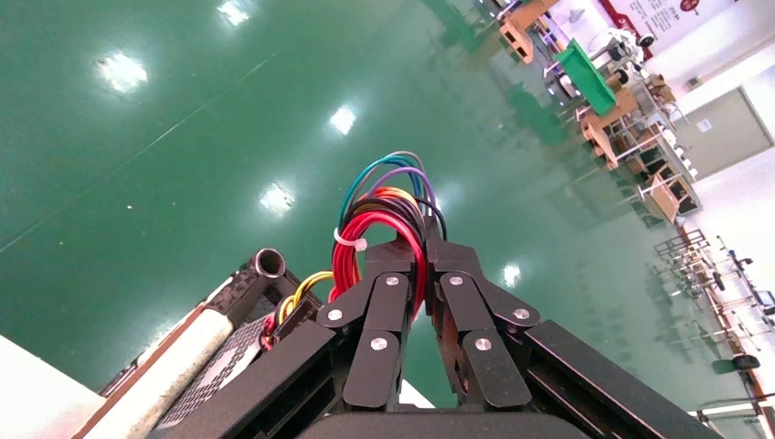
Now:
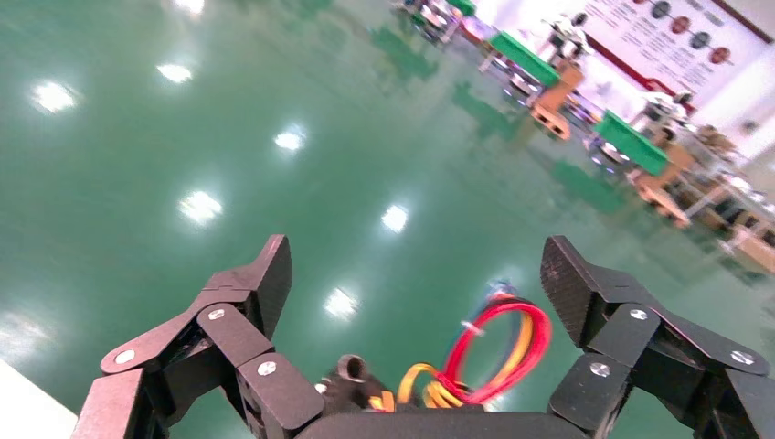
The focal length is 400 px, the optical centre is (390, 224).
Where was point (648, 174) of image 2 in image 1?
[594, 113]
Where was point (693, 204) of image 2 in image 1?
[625, 149]
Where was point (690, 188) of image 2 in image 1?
[626, 133]
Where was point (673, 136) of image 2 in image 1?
[625, 79]
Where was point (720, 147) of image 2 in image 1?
[663, 98]
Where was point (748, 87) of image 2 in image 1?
[704, 42]
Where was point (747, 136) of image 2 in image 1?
[688, 92]
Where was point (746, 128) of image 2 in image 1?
[689, 83]
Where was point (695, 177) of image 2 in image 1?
[634, 124]
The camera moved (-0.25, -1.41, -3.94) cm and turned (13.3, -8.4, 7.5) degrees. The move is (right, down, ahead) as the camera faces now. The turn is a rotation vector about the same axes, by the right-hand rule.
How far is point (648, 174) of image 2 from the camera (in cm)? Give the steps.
Same point in image 1: (594, 113)
Lens distortion: small
Without the rotation = (594, 113) rotated by (-13.3, 8.4, -7.5) degrees = (651, 173)
Disparity in x = 651 − 648 = 3 px, too small to triangulate
Estimated depth ≈ 360.2 cm
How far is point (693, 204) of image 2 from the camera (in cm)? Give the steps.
Same point in image 1: (625, 149)
Lens distortion: small
Without the rotation = (625, 149) rotated by (-13.3, 8.4, -7.5) degrees = (697, 204)
Disparity in x = 697 − 693 = 4 px, too small to triangulate
Estimated depth ≈ 359.6 cm
